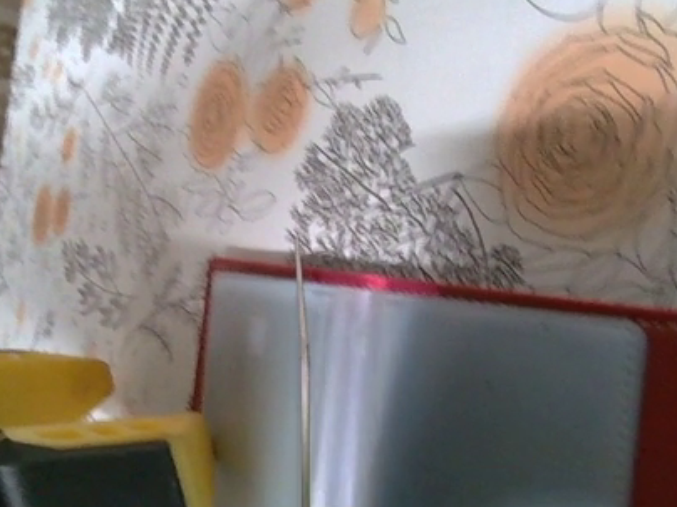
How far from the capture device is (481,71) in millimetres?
146

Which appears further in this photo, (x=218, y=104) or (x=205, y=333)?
(x=218, y=104)

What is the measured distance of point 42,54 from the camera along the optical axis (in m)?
0.443

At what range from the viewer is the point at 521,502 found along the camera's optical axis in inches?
4.61

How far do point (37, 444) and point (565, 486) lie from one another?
107mm

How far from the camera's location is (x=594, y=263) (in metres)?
0.120

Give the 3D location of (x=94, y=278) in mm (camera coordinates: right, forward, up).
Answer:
(-120, 314, -12)

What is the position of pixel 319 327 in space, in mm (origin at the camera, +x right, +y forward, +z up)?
(-5, 165, -19)

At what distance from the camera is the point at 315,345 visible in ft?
0.540

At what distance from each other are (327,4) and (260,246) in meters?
0.074

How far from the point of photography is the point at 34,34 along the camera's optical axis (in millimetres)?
472

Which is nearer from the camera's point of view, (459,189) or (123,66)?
(459,189)

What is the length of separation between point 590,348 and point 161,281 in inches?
7.13

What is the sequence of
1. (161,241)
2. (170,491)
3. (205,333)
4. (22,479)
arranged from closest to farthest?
1. (22,479)
2. (170,491)
3. (205,333)
4. (161,241)

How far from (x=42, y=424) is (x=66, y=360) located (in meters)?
0.026

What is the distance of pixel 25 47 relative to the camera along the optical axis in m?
0.486

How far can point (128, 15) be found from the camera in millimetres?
321

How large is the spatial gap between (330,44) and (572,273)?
0.336 feet

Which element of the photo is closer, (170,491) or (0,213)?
(170,491)

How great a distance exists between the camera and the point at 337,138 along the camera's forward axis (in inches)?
7.17

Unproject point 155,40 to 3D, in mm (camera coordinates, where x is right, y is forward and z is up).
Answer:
(-82, 291, 94)

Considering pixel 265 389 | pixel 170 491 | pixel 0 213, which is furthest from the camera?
pixel 0 213

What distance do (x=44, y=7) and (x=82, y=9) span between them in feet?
0.321
